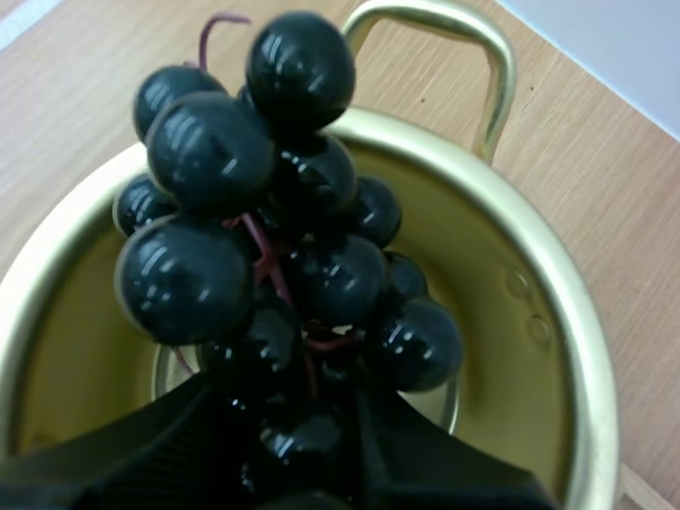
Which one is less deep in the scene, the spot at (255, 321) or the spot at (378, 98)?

the spot at (255, 321)

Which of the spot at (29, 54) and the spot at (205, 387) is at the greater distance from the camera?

the spot at (29, 54)

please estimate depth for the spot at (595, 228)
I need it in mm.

191 millimeters

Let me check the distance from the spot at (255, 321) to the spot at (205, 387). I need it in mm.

23 millimeters

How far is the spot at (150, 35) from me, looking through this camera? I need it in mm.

198 millimeters

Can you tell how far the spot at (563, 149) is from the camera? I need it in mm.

198 millimeters

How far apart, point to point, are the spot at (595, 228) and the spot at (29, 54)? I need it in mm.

279 millimeters

